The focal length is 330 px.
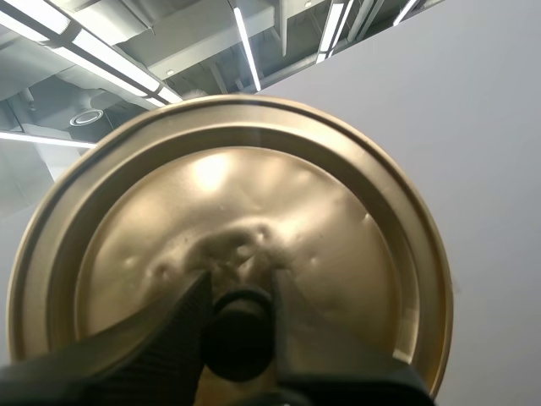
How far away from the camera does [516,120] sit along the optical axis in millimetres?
460

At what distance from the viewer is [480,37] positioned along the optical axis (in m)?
0.49

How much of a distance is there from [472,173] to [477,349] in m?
0.23

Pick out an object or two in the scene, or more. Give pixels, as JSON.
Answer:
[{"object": "lid", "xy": [254, 185]}]

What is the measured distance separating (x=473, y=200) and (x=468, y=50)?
0.23 meters

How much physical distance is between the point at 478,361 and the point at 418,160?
27.5 cm

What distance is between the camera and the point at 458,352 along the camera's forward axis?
1.361 feet

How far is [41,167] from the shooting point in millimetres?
2292

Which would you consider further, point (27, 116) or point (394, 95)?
point (27, 116)

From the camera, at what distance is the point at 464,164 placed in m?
0.46

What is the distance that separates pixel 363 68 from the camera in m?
0.50

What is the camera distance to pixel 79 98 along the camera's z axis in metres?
2.11

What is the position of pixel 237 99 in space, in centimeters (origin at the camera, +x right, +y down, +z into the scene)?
(-1.8, -4.7, 15.3)

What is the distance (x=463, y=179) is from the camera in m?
0.46

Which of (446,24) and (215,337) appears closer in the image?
(215,337)

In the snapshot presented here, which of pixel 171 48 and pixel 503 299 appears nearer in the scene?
pixel 503 299

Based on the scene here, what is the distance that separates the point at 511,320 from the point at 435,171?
0.697ft

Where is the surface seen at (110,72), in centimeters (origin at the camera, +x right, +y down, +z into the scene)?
(-60.2, -46.7, 118.1)
